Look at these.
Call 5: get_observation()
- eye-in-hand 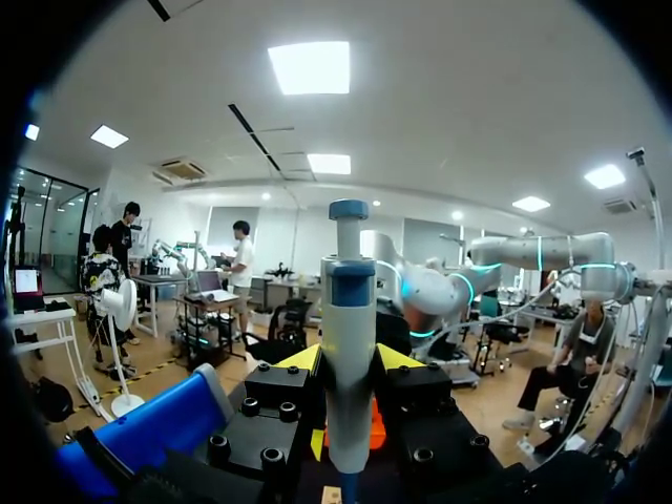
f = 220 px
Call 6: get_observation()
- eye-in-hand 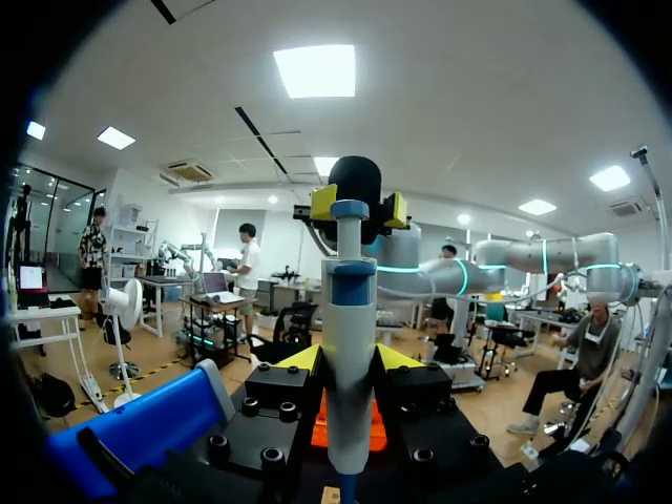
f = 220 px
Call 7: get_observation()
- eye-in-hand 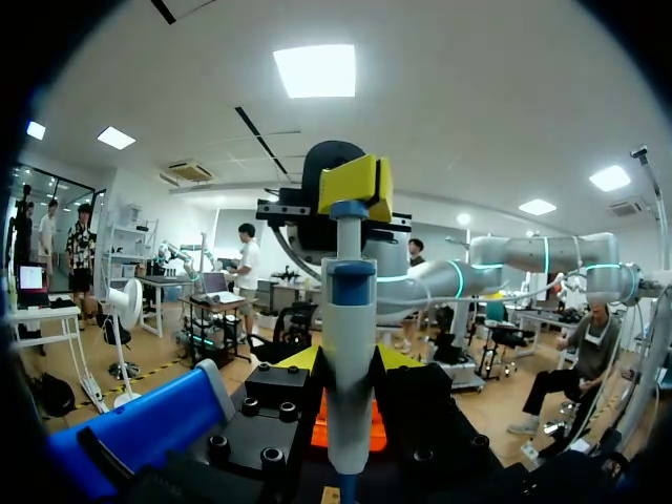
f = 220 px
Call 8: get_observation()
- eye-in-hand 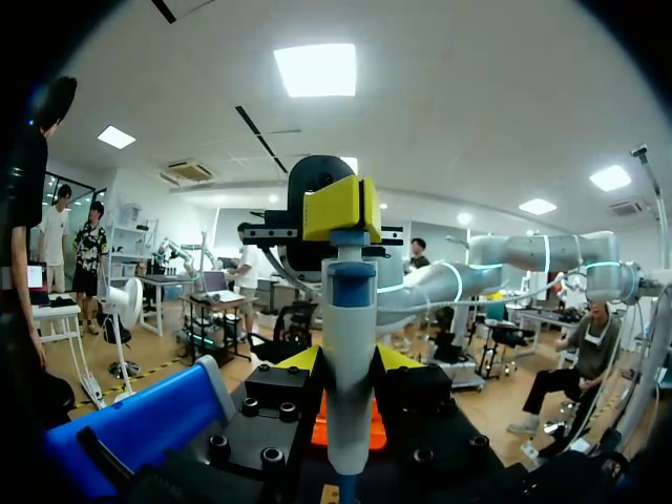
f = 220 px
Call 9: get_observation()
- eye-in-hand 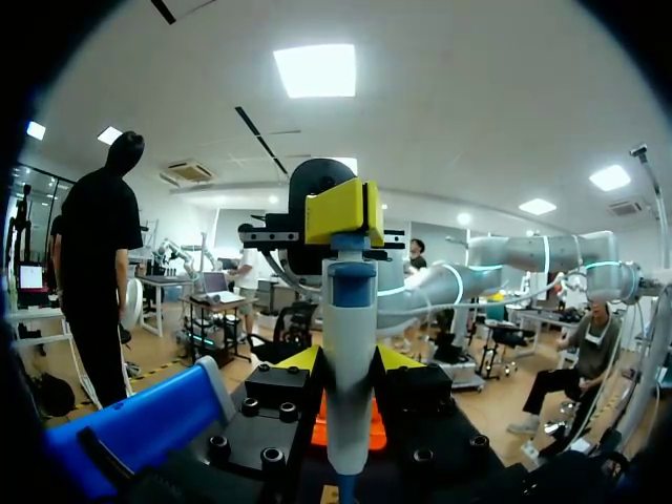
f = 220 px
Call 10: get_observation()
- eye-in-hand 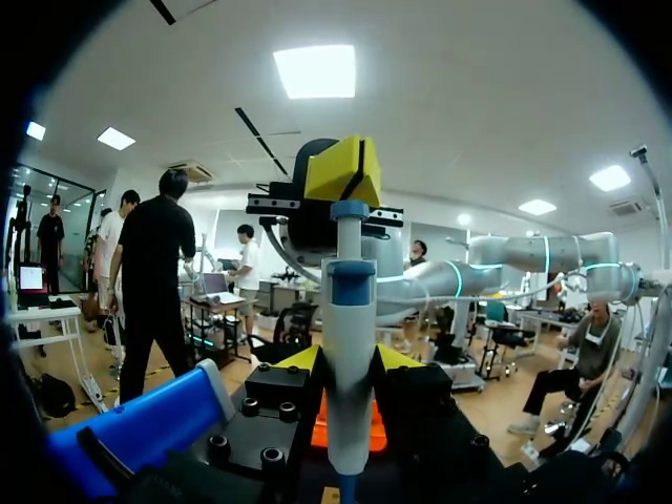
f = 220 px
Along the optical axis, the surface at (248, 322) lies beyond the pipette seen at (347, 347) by 2.63 meters.
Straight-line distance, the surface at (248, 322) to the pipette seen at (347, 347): 3.05 meters.
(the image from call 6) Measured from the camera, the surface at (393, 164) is 2.82 meters away.
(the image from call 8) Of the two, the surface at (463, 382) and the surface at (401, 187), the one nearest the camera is the surface at (463, 382).
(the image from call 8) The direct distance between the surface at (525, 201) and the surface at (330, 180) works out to 4.34 meters.
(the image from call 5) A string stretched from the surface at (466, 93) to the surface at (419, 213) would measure 3.67 meters.
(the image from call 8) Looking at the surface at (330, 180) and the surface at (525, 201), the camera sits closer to the surface at (330, 180).
